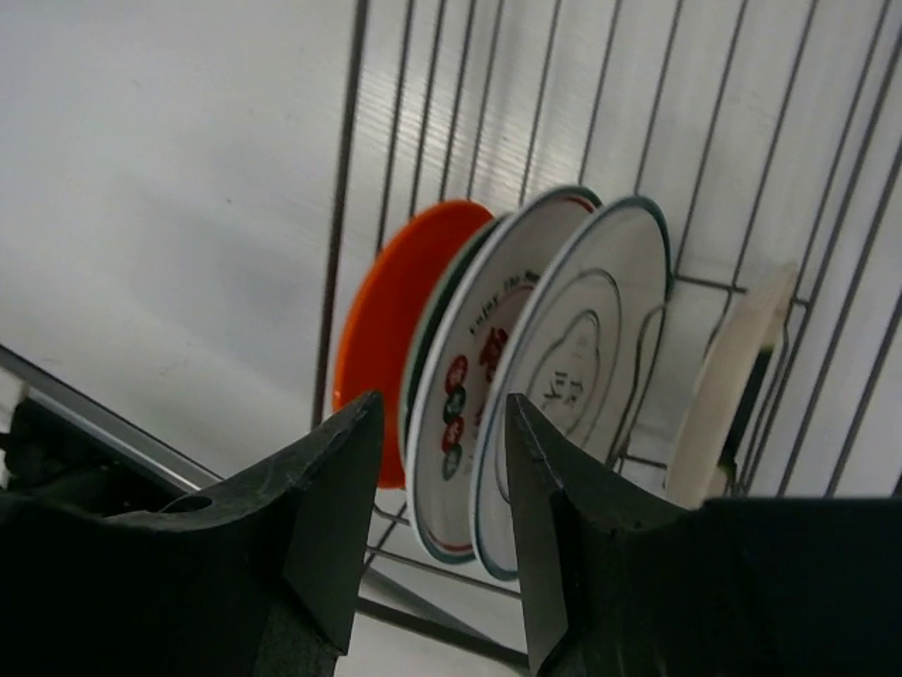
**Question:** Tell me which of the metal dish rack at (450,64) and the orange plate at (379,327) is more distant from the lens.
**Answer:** metal dish rack

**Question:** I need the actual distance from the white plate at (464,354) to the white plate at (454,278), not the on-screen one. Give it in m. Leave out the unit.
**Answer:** 0.030

